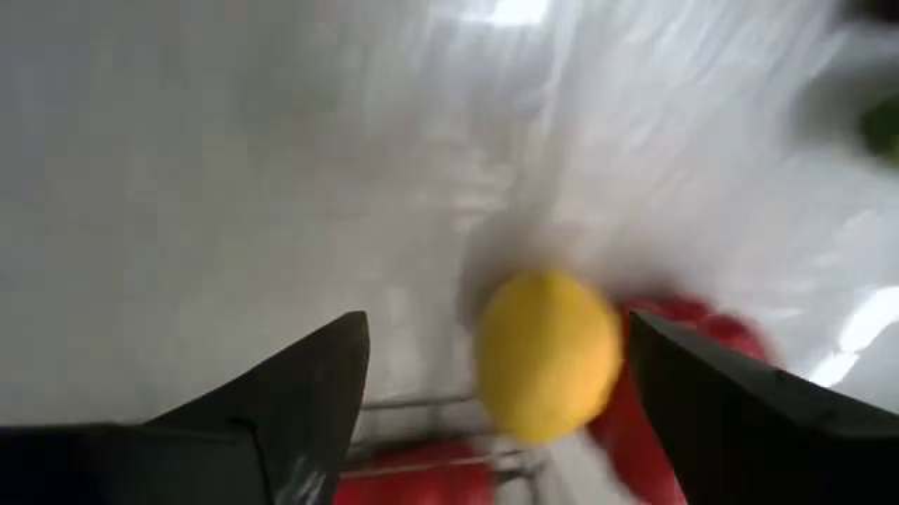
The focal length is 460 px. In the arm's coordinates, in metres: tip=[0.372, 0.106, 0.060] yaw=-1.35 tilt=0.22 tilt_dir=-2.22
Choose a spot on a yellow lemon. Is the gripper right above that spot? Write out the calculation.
Yellow lemon: at (547, 357)
Where the gripper would land: (453, 213)
Error right in the picture: about 0.026 m
Error up in the picture: about -0.036 m
Picture right, in the arm's axes = (cos(yaw), sin(yaw)) = (cos(-1.35), sin(-1.35)) = (0.219, -0.976)
Picture up, in the arm's axes = (-sin(yaw), cos(yaw)) = (0.976, 0.219)
Move = error right * picture right + error up * picture up = 0.026 * (0.219, -0.976) + (-0.036) * (0.976, 0.219) = (-0.029, -0.033) m
Target = tip + move = (0.372, 0.106) + (-0.029, -0.033) = (0.343, 0.073) m
Length of the move = sqrt((-0.029)^2 + (-0.033)^2) = 0.044 m
Lined up (within 0.02 m)? 0.044 >= 0.02, so no
